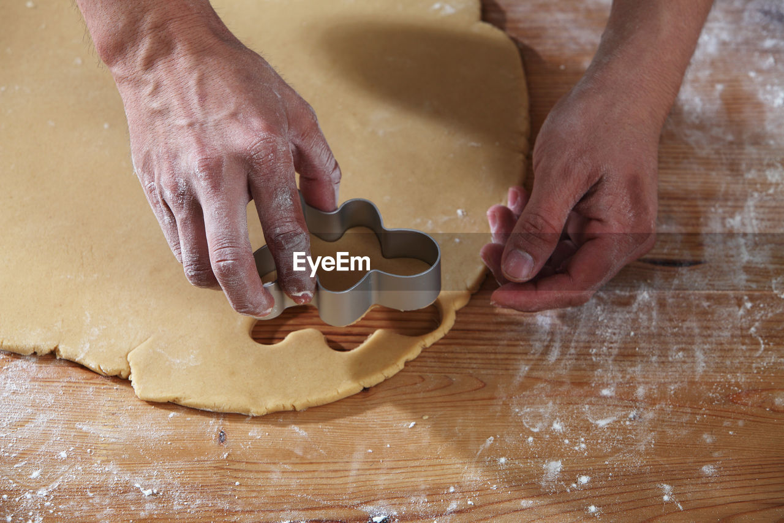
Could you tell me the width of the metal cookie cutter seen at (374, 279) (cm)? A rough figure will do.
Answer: 6 cm
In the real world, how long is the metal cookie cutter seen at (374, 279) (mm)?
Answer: 98 mm
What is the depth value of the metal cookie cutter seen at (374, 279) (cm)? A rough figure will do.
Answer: 45 cm
